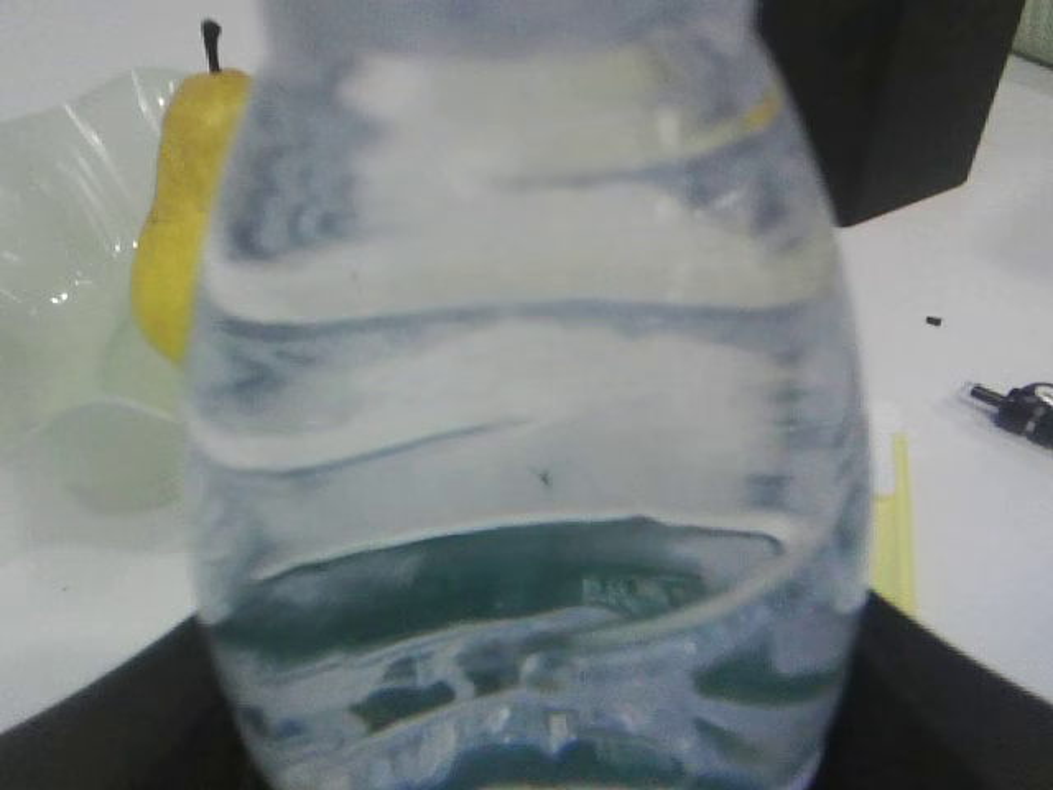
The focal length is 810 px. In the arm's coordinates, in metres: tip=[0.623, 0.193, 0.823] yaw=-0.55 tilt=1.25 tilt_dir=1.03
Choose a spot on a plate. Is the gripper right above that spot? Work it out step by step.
Plate: at (92, 534)
Going straight down, the gripper lands at: (543, 774)
Gap right in the picture: about -0.115 m
Gap up in the picture: about 0.062 m
Picture right, in the arm's axes = (cos(yaw), sin(yaw)) = (cos(-0.55), sin(-0.55)) = (0.853, -0.523)
Picture up, in the arm's axes = (-sin(yaw), cos(yaw)) = (0.523, 0.853)
Move = gap right * picture right + gap up * picture up = -0.115 * (0.853, -0.523) + 0.062 * (0.523, 0.853) = (-0.066, 0.113) m
Target = tip + move = (0.623, 0.193) + (-0.066, 0.113) = (0.557, 0.306) m
Distance to move = sqrt((-0.066)^2 + 0.113^2) = 0.131 m
Lined up (within 0.02 m)? 0.131 >= 0.02, so no
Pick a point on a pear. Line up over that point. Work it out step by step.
Pear: at (203, 116)
Going straight down, the gripper lands at: (543, 774)
Gap right in the picture: about -0.088 m
Gap up in the picture: about 0.135 m
Picture right, in the arm's axes = (cos(yaw), sin(yaw)) = (cos(-0.55), sin(-0.55)) = (0.853, -0.523)
Picture up, in the arm's axes = (-sin(yaw), cos(yaw)) = (0.523, 0.853)
Move = gap right * picture right + gap up * picture up = -0.088 * (0.853, -0.523) + 0.135 * (0.523, 0.853) = (-0.004, 0.161) m
Target = tip + move = (0.623, 0.193) + (-0.004, 0.161) = (0.619, 0.354) m
Distance to move = sqrt((-0.004)^2 + 0.161^2) = 0.161 m
Already lined up (within 0.02 m)? 0.161 >= 0.02, so no
